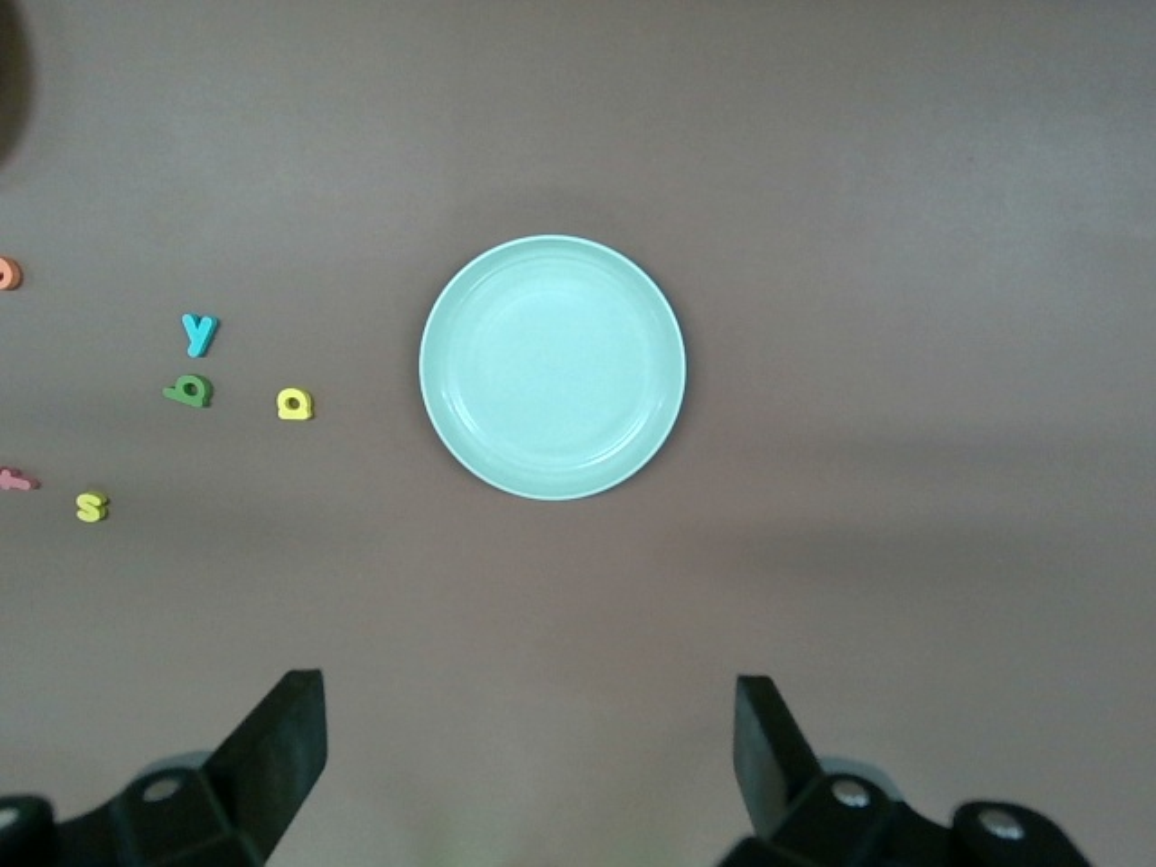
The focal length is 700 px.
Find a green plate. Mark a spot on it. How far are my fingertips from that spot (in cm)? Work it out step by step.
Where the fingertips would meet: pixel (536, 690), depth ≈ 16.4 cm
Green plate: pixel (551, 367), depth ≈ 54.1 cm
Forward = object depth − fingertip depth = 54.1 − 16.4 = 37.7 cm
Right of the fingertips ≈ -1.3 cm
Down from the fingertips ≈ -11.3 cm
Straight-line distance = √(forward² + right² + down²) = √(37.7² + (-1.3)² + (-11.3)²) = 39.4 cm
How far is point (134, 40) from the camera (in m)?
0.500
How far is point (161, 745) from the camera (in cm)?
63.4
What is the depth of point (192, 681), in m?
0.619
